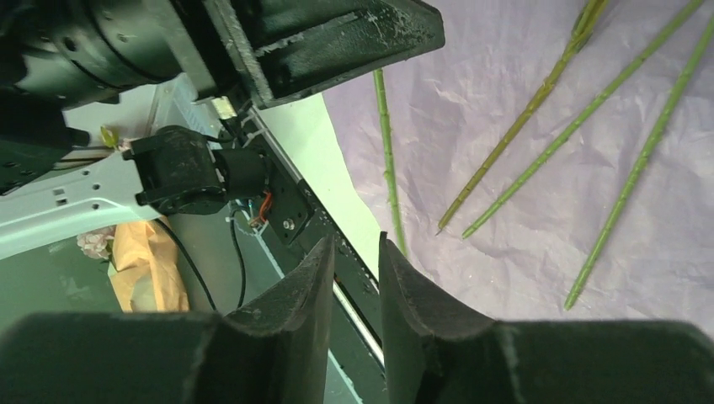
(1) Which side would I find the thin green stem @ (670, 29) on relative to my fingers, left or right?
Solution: Right, no doubt.
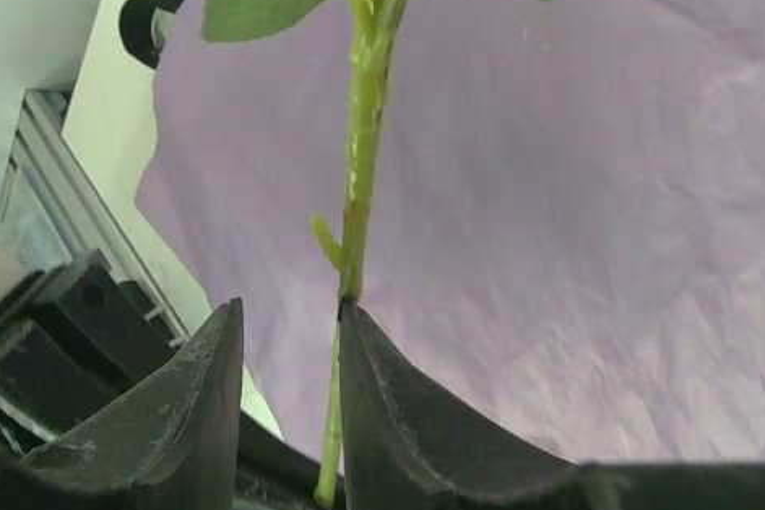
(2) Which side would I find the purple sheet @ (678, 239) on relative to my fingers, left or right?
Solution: Right, no doubt.
